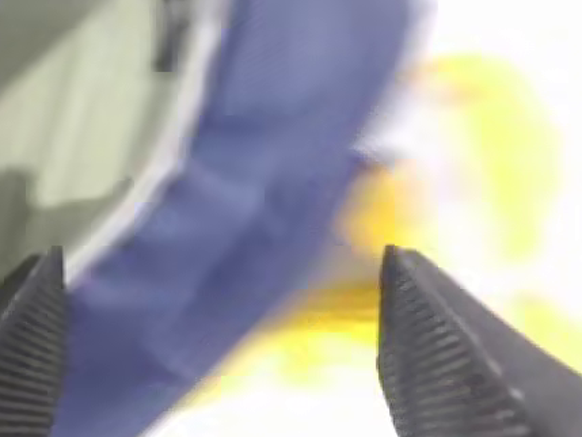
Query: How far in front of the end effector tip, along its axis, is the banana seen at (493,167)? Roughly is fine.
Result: Around 0.08 m forward.
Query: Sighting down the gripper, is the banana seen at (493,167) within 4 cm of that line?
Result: No.
